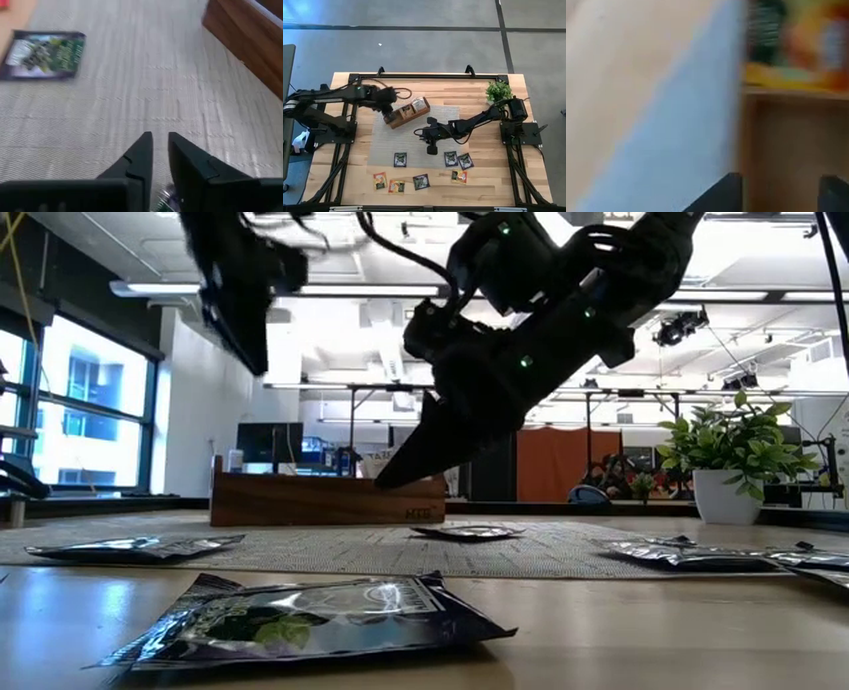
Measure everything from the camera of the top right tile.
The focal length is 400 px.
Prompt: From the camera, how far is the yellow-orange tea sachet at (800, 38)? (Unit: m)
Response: That's 0.225m.

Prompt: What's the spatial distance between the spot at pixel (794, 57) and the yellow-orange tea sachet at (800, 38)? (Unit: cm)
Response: Just about 1.2cm.

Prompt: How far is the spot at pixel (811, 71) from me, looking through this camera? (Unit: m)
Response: The depth is 0.224m.

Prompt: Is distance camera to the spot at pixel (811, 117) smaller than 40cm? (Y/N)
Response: Y

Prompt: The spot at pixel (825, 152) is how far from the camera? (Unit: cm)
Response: Roughly 24.7cm from the viewpoint.

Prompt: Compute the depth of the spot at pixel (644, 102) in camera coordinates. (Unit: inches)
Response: The camera is 11.0in from the spot at pixel (644, 102).

